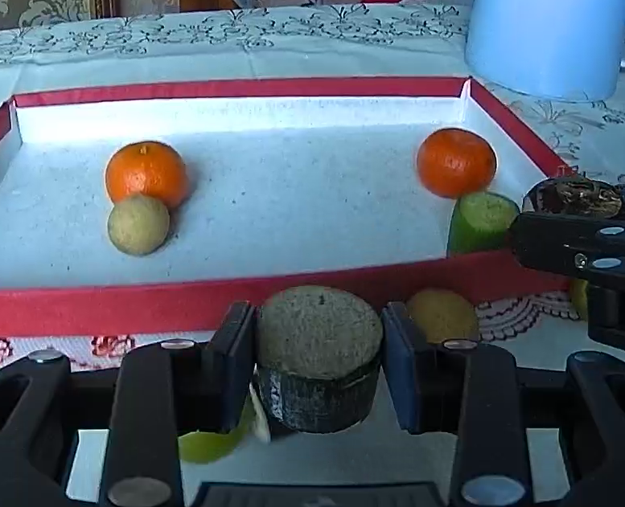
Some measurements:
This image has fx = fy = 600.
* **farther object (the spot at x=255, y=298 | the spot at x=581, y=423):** spot at x=255, y=298
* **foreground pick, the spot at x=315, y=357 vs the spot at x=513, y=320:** spot at x=315, y=357
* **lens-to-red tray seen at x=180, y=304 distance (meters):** 0.23
